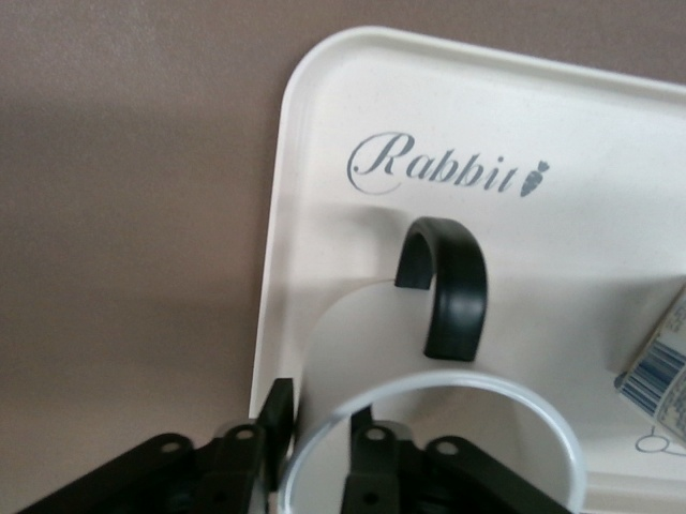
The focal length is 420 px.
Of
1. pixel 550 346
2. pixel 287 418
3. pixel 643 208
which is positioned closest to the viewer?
pixel 287 418

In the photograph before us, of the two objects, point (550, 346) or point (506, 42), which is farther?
point (550, 346)

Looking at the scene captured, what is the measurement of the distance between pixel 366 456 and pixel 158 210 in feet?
0.45

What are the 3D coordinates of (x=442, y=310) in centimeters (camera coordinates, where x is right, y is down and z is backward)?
(2.8, 1.4, -12.3)

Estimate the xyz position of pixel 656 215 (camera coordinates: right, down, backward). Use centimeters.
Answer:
(14.2, -2.1, -18.9)

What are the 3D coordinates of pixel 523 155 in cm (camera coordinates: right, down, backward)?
(7.6, -4.5, -17.8)

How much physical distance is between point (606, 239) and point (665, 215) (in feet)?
0.09

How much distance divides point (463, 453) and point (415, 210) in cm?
10.5

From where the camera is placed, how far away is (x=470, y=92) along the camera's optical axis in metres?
0.17

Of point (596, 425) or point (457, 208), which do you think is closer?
point (457, 208)

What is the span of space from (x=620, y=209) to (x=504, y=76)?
8.2 cm

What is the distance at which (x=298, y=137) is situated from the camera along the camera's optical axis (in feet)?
0.56

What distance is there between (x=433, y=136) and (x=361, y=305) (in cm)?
7.7

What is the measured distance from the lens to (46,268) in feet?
0.62

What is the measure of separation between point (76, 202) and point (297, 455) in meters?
0.14

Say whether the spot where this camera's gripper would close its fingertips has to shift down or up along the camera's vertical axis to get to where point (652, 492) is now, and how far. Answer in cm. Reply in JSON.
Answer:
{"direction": "down", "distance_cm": 7.4}

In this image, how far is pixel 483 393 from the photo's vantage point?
193 mm

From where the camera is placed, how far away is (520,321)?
0.20 m

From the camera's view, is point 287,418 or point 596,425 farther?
point 596,425

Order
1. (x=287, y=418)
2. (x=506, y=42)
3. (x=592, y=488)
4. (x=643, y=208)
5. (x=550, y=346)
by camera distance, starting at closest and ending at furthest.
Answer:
(x=287, y=418), (x=506, y=42), (x=643, y=208), (x=550, y=346), (x=592, y=488)

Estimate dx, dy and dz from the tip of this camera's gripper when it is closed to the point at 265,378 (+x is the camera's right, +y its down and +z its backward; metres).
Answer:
(-0.029, -0.005, -0.038)

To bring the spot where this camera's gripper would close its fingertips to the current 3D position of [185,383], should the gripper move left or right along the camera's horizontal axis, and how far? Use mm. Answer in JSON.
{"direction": "left", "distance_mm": 71}

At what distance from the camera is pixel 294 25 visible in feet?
0.53

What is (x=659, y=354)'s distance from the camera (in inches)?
7.75

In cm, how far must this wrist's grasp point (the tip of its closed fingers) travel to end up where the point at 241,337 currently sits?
6.2

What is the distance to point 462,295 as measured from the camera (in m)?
0.12

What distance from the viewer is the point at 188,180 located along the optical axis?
0.585 feet
